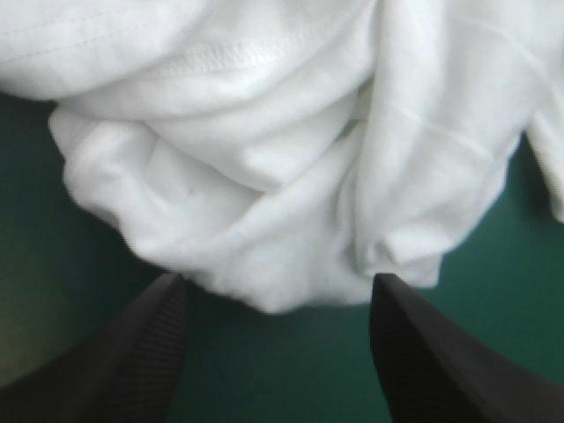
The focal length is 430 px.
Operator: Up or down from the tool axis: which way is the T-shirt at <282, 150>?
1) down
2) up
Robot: 2) up
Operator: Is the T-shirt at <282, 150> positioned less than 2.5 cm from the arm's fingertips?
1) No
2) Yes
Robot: 1) No
